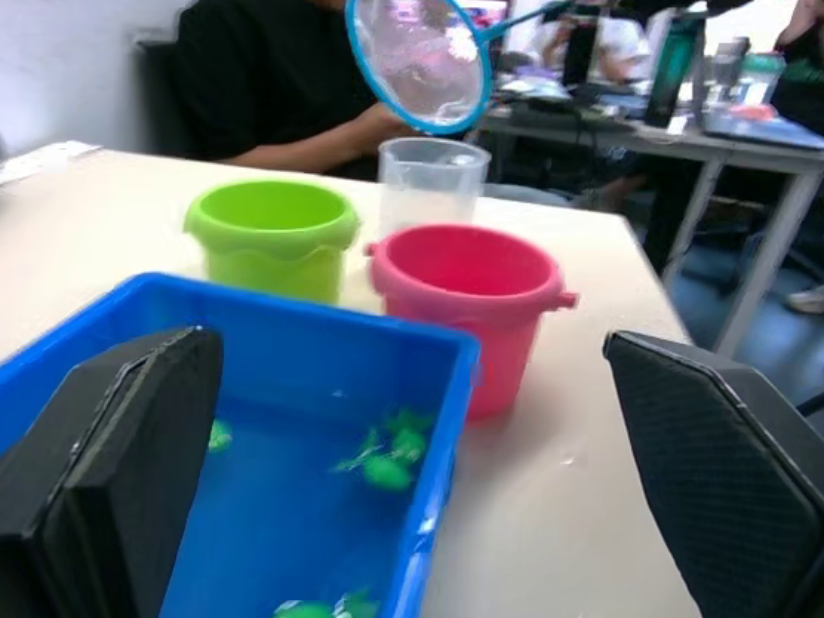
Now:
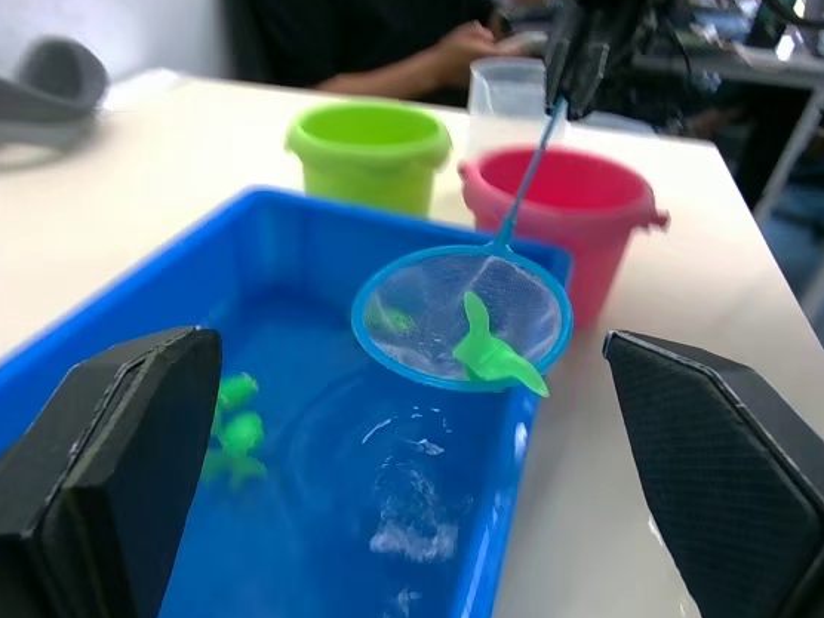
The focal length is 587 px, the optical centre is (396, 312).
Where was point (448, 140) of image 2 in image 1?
[355, 221]
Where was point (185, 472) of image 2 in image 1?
on the gripper
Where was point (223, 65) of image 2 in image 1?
[139, 137]
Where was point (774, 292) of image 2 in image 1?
hidden
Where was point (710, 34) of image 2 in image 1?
[610, 113]
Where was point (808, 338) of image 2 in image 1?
hidden
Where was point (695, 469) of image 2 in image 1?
on the gripper
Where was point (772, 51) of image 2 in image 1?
[664, 129]
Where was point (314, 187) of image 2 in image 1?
[213, 272]
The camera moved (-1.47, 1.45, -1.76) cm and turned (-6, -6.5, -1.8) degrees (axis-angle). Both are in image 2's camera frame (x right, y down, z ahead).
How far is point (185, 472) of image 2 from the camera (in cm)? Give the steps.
Match in image 1: it moves with the camera, so can't triangulate
Depth ≈ 7.9 cm
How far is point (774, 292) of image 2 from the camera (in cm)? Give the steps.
Match in image 1: hidden, so can't triangulate
Depth ≈ 40.5 cm
